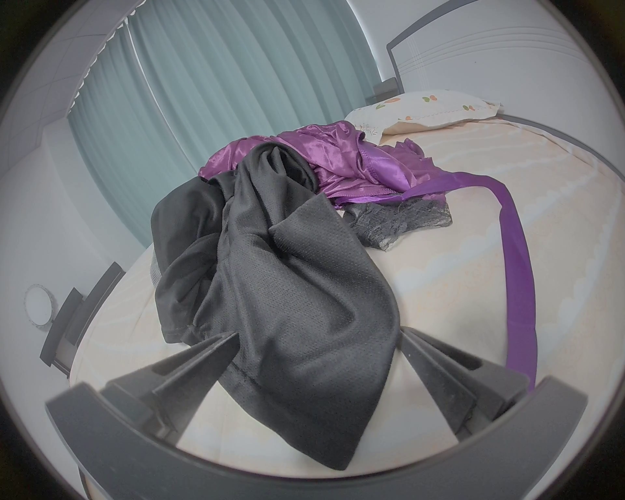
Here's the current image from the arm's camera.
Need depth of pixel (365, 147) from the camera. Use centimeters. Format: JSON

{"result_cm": 16.6}

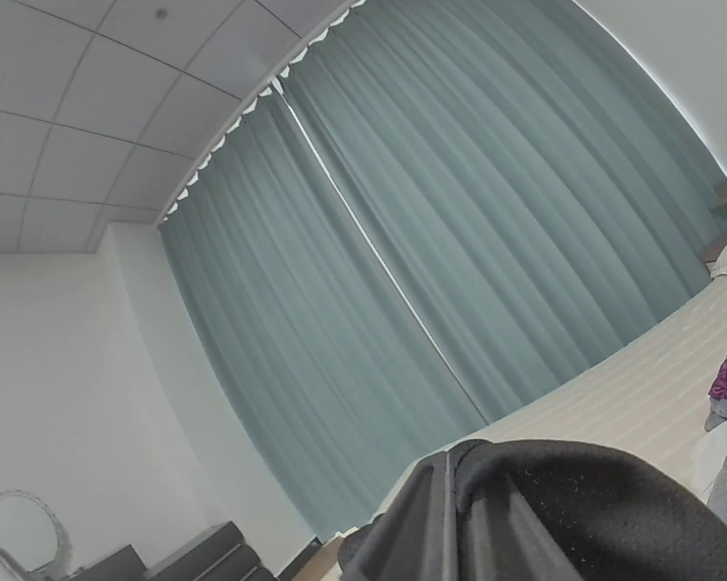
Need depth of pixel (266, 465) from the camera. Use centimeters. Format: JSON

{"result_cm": 238.8}

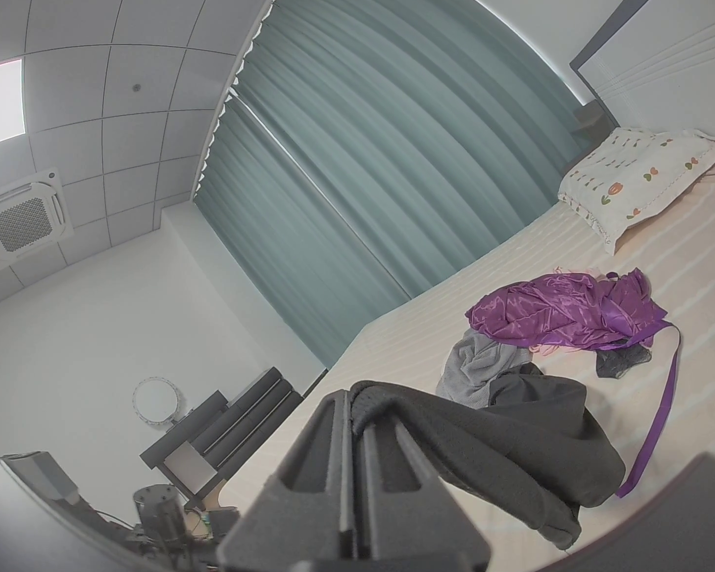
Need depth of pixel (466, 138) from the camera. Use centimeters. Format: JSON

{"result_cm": 130.6}

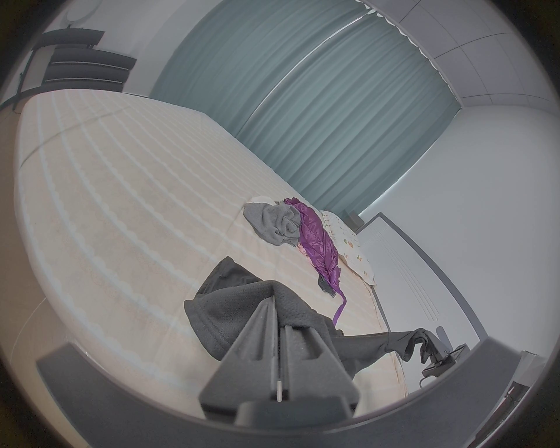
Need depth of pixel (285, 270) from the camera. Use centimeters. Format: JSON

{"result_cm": 45.1}

